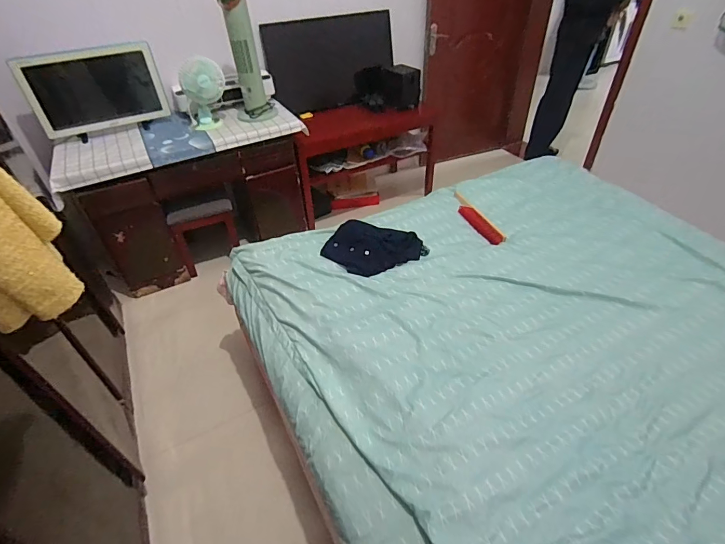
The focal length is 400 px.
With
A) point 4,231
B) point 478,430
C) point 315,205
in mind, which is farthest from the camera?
point 315,205

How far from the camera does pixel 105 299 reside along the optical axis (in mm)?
2077

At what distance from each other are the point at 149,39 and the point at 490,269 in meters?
2.192

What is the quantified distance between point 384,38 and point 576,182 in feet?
4.898

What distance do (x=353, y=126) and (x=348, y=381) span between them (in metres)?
1.600

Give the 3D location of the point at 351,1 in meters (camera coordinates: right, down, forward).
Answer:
(-0.064, -1.622, 2.394)

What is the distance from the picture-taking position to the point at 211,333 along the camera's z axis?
6.576 ft

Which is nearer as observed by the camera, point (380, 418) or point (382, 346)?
point (380, 418)

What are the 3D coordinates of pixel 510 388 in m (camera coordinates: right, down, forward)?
(0.411, 0.322, 1.108)

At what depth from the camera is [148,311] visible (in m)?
2.123

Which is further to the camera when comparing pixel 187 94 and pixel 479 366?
pixel 187 94

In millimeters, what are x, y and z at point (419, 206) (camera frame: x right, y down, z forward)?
(252, -291, 1771)

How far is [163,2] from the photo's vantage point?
213.5 centimetres

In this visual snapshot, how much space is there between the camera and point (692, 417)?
1012 mm

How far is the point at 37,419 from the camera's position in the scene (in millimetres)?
1037

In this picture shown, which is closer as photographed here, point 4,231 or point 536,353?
point 4,231

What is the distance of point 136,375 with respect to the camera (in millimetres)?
1847

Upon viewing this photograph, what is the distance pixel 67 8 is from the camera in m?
1.917

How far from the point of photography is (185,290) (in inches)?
87.75

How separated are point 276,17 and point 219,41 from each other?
361mm

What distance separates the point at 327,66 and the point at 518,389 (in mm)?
2337

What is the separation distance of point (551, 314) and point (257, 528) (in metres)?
1.209

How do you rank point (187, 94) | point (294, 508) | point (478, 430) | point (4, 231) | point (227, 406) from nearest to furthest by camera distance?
1. point (4, 231)
2. point (478, 430)
3. point (294, 508)
4. point (227, 406)
5. point (187, 94)
